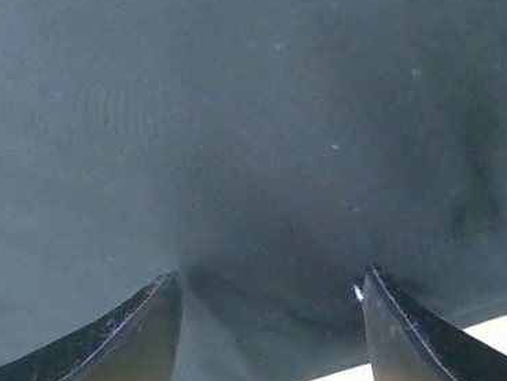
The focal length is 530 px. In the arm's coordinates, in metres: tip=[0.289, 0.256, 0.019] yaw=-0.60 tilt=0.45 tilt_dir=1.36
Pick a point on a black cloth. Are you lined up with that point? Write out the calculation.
Black cloth: at (273, 88)
Spot straight below the gripper: (277, 262)
Gap right in the image ≈ 0.000 m
Gap up in the image ≈ 0.052 m
Image right, in the arm's axes = (cos(yaw), sin(yaw)) = (cos(-0.60), sin(-0.60)) = (0.825, -0.565)
Image up, in the arm's axes = (-sin(yaw), cos(yaw)) = (0.565, 0.825)
Move = gap right × image right + gap up × image up = 0.000 × (0.825, -0.565) + 0.052 × (0.565, 0.825) = (0.029, 0.043) m
Target = tip + move = (0.289, 0.256) + (0.029, 0.043) = (0.318, 0.299) m
Distance to move = √(0.029² + 0.043²) = 0.052 m
Lined up (within 0.02 m)? 0.052 ≥ 0.02, so no
